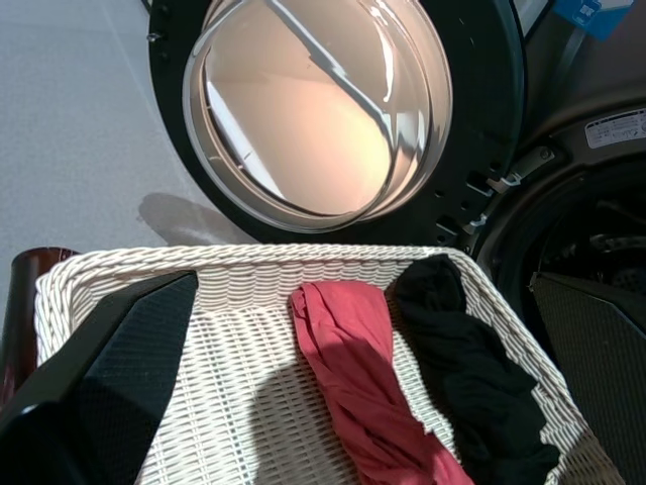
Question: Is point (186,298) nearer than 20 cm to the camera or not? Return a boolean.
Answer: true

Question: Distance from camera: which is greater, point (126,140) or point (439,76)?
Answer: point (126,140)

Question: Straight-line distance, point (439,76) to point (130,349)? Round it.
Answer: 37 cm

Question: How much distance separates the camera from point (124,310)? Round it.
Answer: 8 cm

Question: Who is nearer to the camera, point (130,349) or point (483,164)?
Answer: point (130,349)

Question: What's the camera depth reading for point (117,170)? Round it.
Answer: 85 cm

